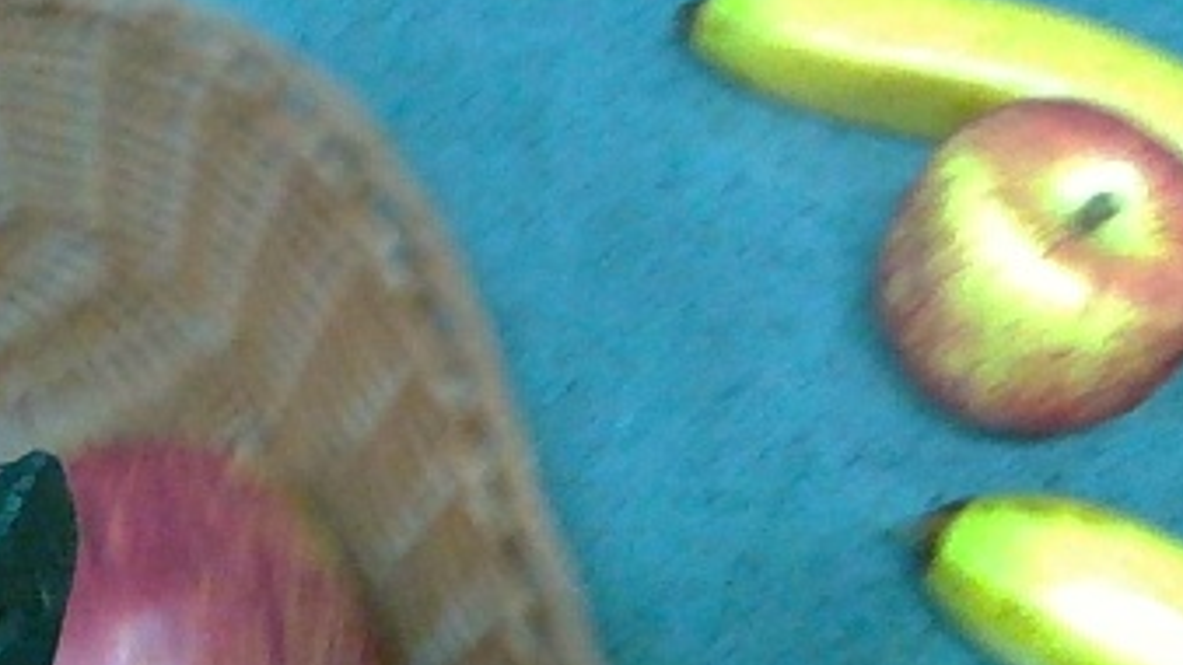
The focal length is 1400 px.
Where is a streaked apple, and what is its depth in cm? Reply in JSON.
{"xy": [1058, 257], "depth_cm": 27.9}
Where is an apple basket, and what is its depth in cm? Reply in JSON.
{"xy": [64, 211], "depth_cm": 31.9}
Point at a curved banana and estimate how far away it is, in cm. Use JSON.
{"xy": [1114, 614], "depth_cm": 26.3}
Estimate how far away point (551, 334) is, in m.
0.330
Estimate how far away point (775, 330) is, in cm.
33.5
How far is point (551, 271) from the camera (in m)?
0.341
